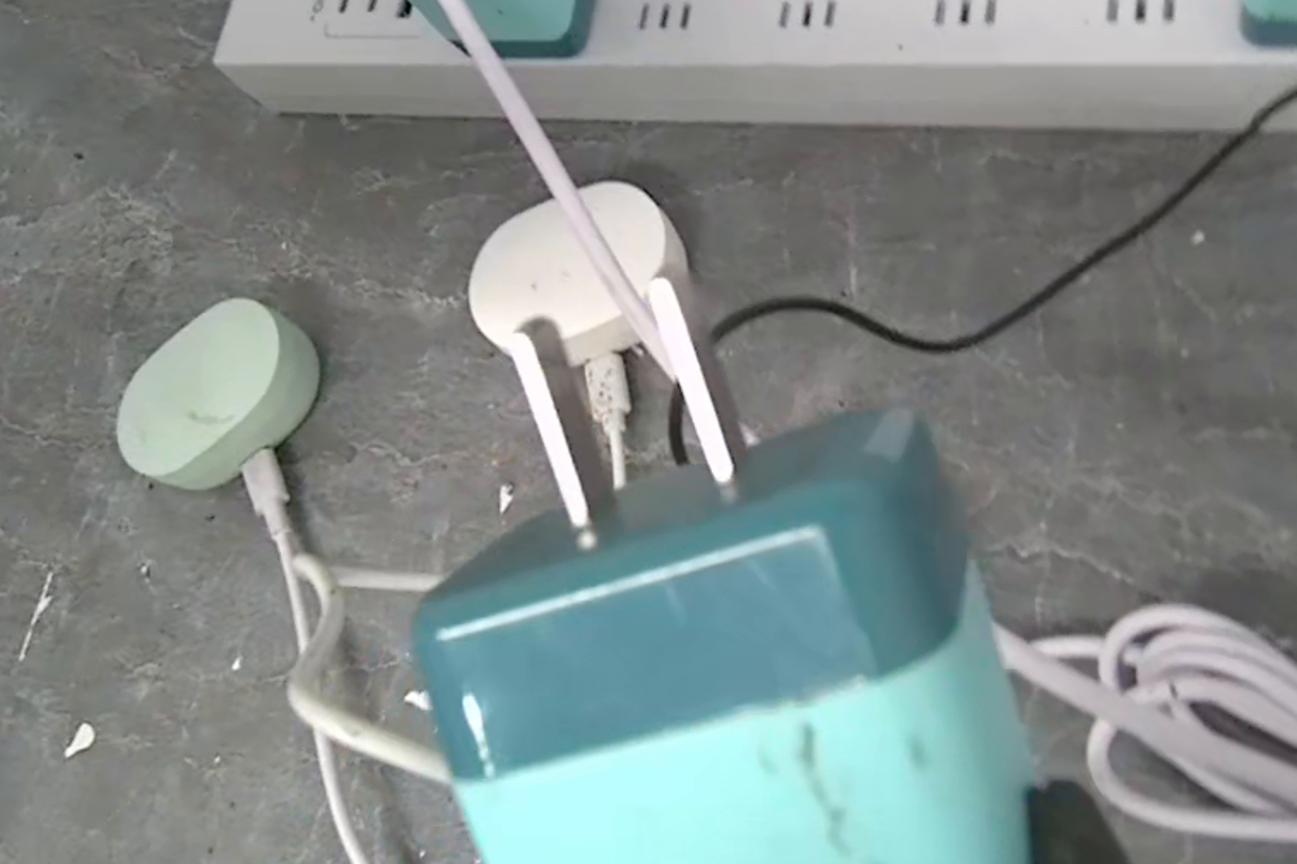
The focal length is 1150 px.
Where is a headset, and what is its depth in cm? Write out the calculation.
Position in the image: (218, 394)
Endpoints: (132, 469), (300, 329)
Apparent size = √((300 − 132)² + (469 − 329)²) = 219 px
Actual size ≈ 6.2 cm
Distance from the camera = focal length × actual size / apparent size = 1150 × 6.2 / 219 = 32.6 cm
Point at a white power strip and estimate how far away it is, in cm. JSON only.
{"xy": [912, 57], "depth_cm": 30.6}
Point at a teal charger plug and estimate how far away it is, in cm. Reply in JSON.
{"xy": [731, 733], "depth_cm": 8.3}
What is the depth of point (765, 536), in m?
0.082
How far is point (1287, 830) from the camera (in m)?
0.236
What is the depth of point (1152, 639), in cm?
25.5
